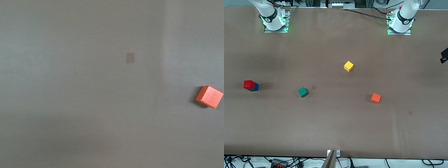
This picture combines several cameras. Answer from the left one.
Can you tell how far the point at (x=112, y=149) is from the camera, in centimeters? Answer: Approximately 59.8 cm.
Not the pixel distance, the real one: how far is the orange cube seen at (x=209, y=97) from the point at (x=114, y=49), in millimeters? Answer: Approximately 305 mm.
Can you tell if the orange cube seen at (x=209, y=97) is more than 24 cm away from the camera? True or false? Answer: True.
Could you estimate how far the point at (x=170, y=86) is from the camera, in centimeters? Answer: Approximately 58.6 cm.
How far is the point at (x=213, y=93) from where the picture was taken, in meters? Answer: Approximately 0.536 m.
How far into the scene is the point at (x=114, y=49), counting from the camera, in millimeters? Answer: Approximately 603 mm.
